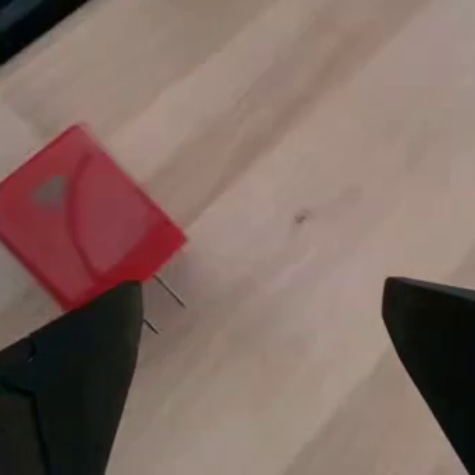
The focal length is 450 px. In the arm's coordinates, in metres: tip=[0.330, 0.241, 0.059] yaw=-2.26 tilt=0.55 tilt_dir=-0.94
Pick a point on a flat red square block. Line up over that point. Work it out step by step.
Flat red square block: at (78, 218)
Where the gripper would land: (226, 300)
Offset right in the image ≈ -0.054 m
Offset up in the image ≈ 0.026 m
Image right, in the arm's axes = (cos(yaw), sin(yaw)) = (cos(-2.26), sin(-2.26)) = (-0.636, -0.772)
Image up, in the arm's axes = (-sin(yaw), cos(yaw)) = (0.772, -0.636)
Move = offset right × image right + offset up × image up = -0.054 × (-0.636, -0.772) + 0.026 × (0.772, -0.636) = (0.054, 0.025) m
Goal = tip + move = (0.330, 0.241) + (0.054, 0.025) = (0.384, 0.266) m
Distance to move = √(0.054² + 0.025²) = 0.060 m
Lined up before the move (within 0.02 m)? 0.060 ≥ 0.02, so no
